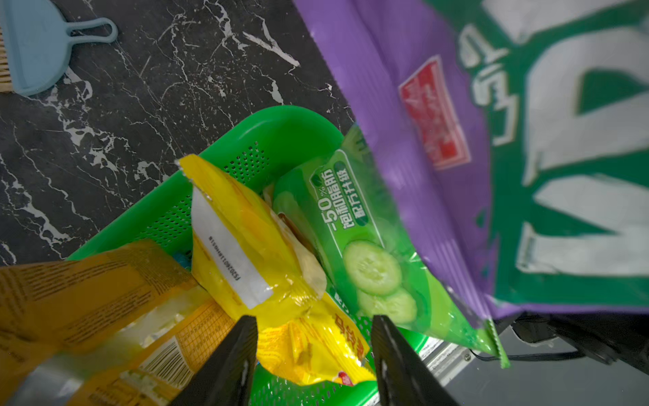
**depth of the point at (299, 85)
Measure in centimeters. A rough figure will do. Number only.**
30

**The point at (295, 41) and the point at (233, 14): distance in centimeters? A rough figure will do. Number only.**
8

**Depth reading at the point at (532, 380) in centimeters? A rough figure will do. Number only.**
36

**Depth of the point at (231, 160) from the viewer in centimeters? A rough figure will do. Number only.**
21

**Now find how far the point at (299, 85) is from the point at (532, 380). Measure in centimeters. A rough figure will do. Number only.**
53

